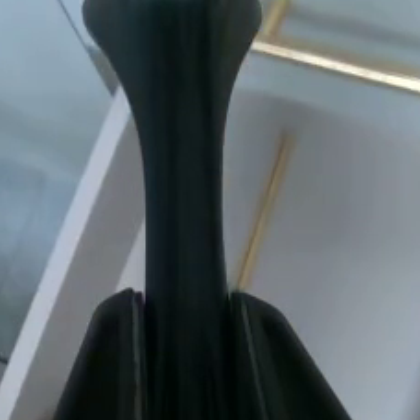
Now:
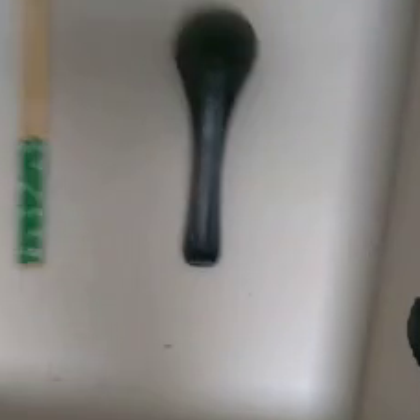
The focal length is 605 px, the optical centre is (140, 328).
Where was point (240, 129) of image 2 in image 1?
[361, 317]
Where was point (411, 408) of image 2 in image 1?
out of view
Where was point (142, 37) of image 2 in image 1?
[315, 251]
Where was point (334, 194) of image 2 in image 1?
[412, 371]
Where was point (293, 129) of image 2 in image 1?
[395, 326]
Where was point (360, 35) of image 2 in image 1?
out of view
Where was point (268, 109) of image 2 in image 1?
[381, 310]
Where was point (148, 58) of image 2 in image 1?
[316, 262]
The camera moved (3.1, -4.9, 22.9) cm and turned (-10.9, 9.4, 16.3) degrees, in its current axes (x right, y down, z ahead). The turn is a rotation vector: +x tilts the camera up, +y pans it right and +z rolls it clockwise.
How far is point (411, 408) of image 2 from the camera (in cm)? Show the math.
Match in image 1: out of view, so can't triangulate
Depth by eye ≈ 29.5 cm
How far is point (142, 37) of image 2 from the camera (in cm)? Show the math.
Match in image 1: (315, 251)
Lens distortion: small
Corrected for the turn = (315, 251) rotated by (10.9, -9.4, -16.3) degrees = (173, 101)
Parallax in y = 101 - 37 = 64 px
Pixels from centre = 101 - 328 = -227 px
Depth = (focal length · move down - pixels from centre · move ahead) / parallax = (605 · (-4.9) - (-227) · 22.9) / 64 = (-2964.5 - (-5198.3)) / 64 = 2233.8 / 64 = 34.9 cm
